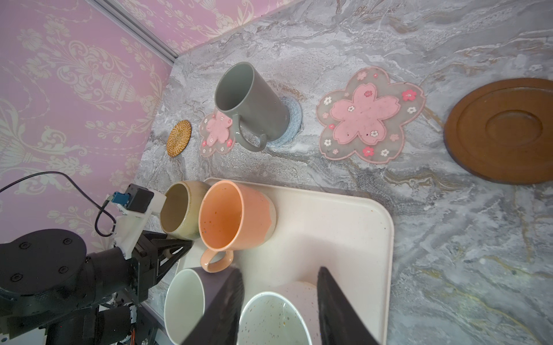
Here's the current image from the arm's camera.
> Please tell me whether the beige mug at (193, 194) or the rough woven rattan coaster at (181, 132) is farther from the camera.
The rough woven rattan coaster is deeper.
